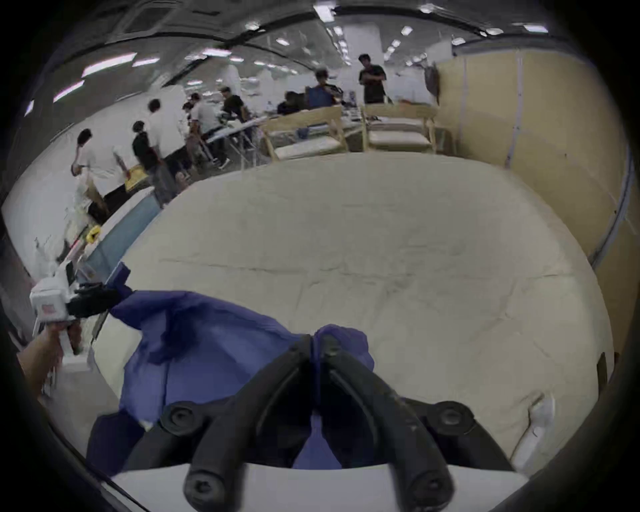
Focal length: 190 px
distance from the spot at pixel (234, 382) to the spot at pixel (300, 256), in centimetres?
27.1
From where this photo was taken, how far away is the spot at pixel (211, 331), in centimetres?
24.9
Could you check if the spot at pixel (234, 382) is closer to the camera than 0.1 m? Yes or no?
No.
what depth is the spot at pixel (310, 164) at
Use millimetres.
788
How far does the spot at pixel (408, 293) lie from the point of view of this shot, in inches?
11.8
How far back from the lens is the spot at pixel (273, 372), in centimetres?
7.3
